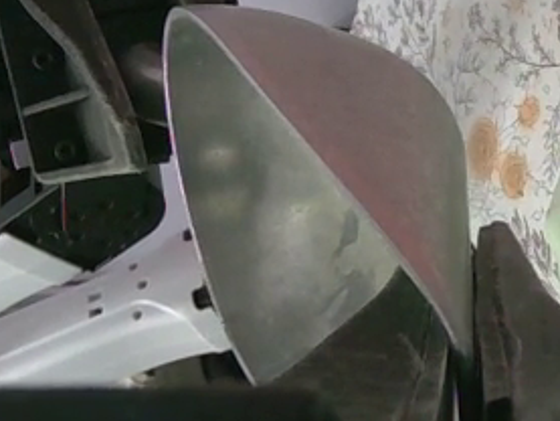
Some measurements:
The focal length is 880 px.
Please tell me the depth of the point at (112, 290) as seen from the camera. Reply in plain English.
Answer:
20.9 inches, roughly.
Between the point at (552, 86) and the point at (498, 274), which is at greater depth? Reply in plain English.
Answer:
The point at (552, 86) is the farther one.
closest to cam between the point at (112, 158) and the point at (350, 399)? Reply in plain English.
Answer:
The point at (350, 399).
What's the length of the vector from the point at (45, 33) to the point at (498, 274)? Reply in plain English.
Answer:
It's about 8.4 inches.
